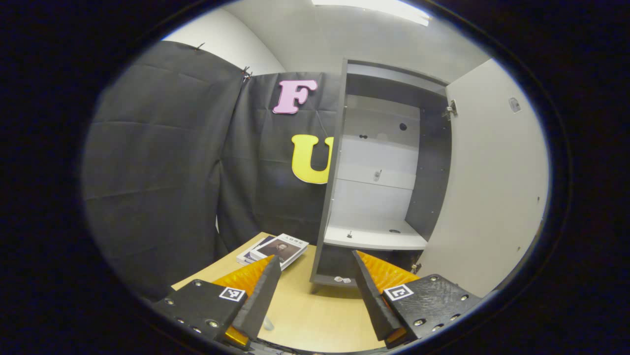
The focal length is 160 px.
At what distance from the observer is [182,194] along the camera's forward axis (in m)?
0.724

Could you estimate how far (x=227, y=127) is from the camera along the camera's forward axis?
3.317 feet

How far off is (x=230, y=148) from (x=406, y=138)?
1123mm

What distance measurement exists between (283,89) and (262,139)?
1.584ft

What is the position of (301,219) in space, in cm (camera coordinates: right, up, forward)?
(-8.1, -28.6, 96.4)

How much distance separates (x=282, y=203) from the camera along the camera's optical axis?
3.206ft

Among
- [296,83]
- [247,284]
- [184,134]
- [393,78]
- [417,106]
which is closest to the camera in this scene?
[247,284]

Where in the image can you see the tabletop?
(315, 316)

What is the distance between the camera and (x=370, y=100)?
0.662 meters

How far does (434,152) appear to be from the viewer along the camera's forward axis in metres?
0.482

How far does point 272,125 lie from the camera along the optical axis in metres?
1.006

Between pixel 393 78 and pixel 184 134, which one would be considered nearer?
pixel 393 78

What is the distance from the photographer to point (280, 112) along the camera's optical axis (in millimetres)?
1004

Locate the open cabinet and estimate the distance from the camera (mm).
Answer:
(379, 197), 689 mm

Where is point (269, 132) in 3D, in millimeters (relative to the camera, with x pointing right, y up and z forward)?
(-304, 368, 1005)

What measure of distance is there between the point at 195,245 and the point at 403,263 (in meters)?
1.225

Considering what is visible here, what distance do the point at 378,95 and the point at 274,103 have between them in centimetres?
74.8

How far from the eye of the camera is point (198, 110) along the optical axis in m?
0.758
